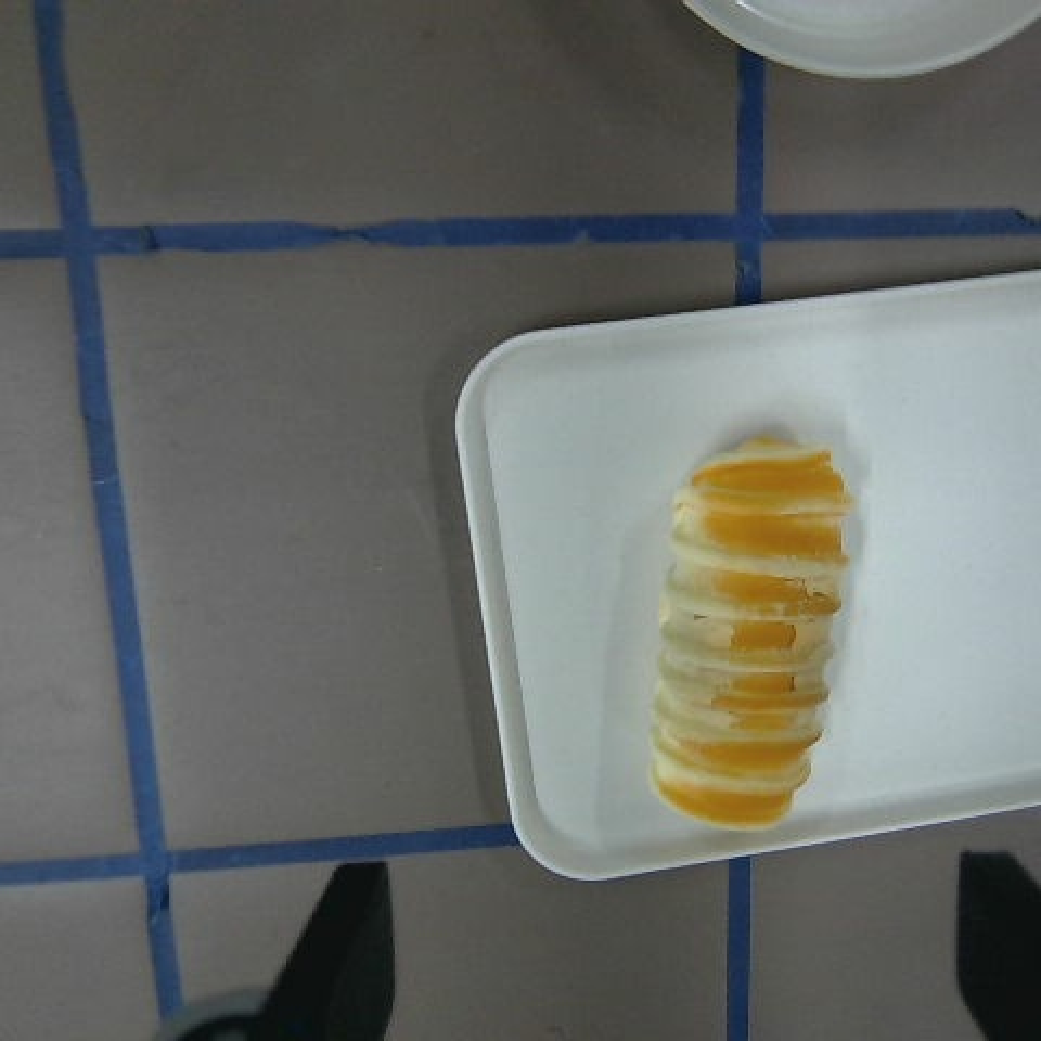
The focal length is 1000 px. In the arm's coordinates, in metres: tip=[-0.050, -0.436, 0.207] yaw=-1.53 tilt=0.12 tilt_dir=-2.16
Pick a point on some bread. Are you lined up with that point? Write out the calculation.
Bread: pixel (751, 638)
Where the gripper would land: (568, 573)
Offset right in the picture ≈ 0.063 m
Offset up in the picture ≈ -0.019 m
Picture right, in the arm's axes = (cos(yaw), sin(yaw)) = (cos(-1.53), sin(-1.53)) = (0.041, -0.999)
Picture up, in the arm's axes = (-sin(yaw), cos(yaw)) = (0.999, 0.041)
Move = offset right × picture right + offset up × picture up = 0.063 × (0.041, -0.999) + (-0.019) × (0.999, 0.041) = (-0.016, -0.064) m
Target = tip + move = (-0.050, -0.436) + (-0.016, -0.064) = (-0.066, -0.500) m
Length of the move = √((-0.016)² + (-0.064)²) = 0.066 m
Lined up (within 0.02 m)? 0.066 ≥ 0.02, so no
